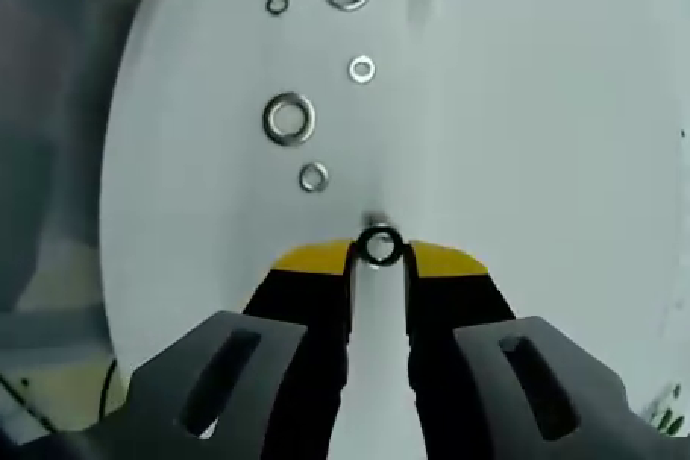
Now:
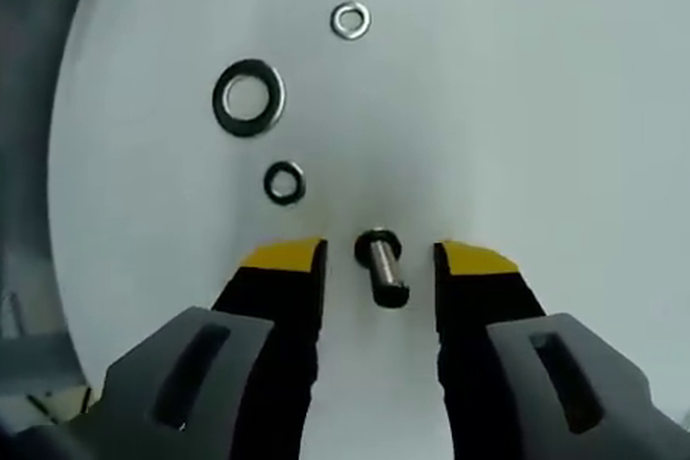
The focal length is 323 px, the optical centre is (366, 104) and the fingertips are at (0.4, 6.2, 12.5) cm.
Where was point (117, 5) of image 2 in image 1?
[171, 35]
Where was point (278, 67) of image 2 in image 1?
[310, 99]
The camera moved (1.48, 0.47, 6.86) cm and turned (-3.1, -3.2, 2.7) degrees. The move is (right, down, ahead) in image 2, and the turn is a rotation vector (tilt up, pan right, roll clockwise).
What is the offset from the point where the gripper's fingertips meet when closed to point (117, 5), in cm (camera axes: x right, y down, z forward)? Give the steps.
Match in image 1: (171, 35)
Lens distortion: too large to triangulate
Estimated depth ≈ 15.2 cm
Right of the camera ≈ -15.8 cm
Down from the camera ≈ -6.3 cm
Offset = (right, down, depth) - fingertips = (-15.8, -6.3, 15.2) - (0.4, 6.2, 12.5) = (-16.2, -12.5, 2.7) cm
If I closed now, would that point be between the fingertips? no
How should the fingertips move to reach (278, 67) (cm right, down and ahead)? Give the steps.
Match in image 1: (310, 99)
Lens distortion: small
Corrected for the turn = (310, 99) rotated by (3.1, 3.2, -2.7) degrees = (328, 84)
Shift in x = 328 - 278 = 50 px
Pixels from centre = 328 - 366 = -38 px
Depth = (focal length · move right - pixels from centre · move ahead) / shift = (323 · 1.48 - (-38) · 6.86) / 50 = (478.04 - (-260.68)) / 50 = 738.72 / 50 = 14.8 cm
Right of the camera ≈ -4.2 cm
Down from the camera ≈ -1.7 cm
Offset = (right, down, depth) - fingertips = (-4.2, -1.7, 14.8) - (0.4, 6.2, 12.5) = (-4.6, -7.9, 2.3) cm
If I closed now, would that point be between the fingertips? no
